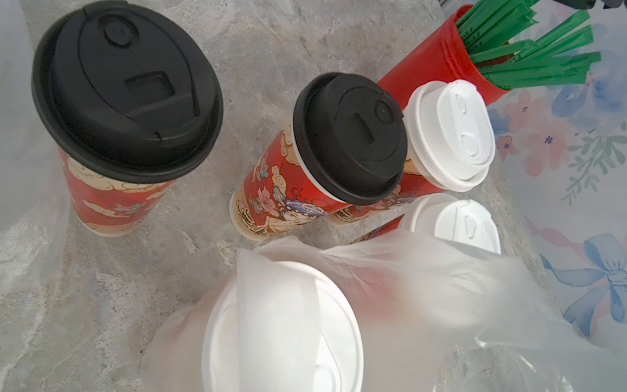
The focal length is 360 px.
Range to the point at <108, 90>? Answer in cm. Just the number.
15.5
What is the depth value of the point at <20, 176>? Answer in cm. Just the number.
27.2
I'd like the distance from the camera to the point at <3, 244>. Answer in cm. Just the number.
25.3
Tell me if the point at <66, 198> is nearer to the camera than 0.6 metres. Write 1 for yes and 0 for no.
1
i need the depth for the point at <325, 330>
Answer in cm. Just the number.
17.9
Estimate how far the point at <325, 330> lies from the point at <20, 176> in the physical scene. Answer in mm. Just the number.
269
